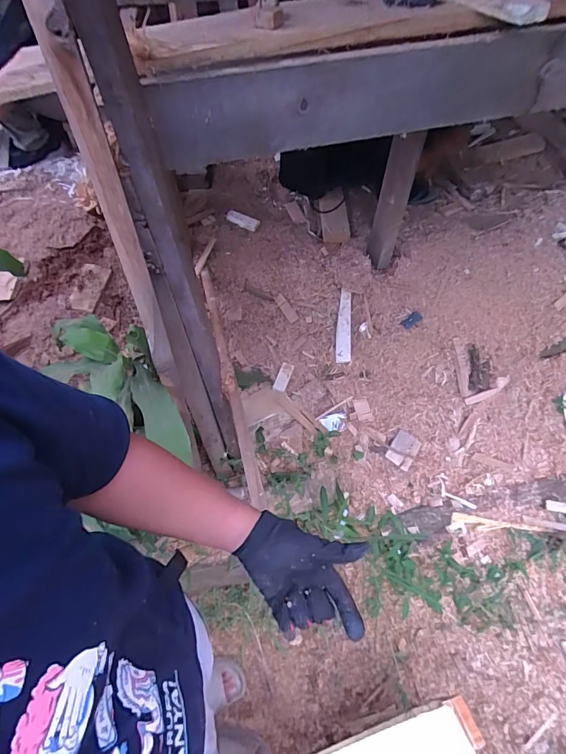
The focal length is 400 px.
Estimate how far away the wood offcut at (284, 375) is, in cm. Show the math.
Edges: (289, 363), (277, 391)
Physical span ≈ 9.8 cm
Span in the image = √((289 − 277)² + (391 − 363)²) = 30 px
Distance from the camera = focal length × physical span / span in the image = 400 × 9.8 / 30 = 130.7 cm
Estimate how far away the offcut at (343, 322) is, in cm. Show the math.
Edges: (343, 288), (342, 364)
Physical span ≈ 24.6 cm
Span in the image = √((343 − 342)² + (364 − 288)²) = 76 px
Distance from the camera = focal length × physical span / span in the image = 400 × 24.6 / 76 = 129.5 cm
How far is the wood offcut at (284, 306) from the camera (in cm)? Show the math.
Edges: (276, 295), (296, 321)
Physical span ≈ 10.8 cm
Span in the image = √((296 − 276)² + (321 − 295)²) = 33 px
Distance from the camera = focal length × physical span / span in the image = 400 × 10.8 / 33 = 130.9 cm
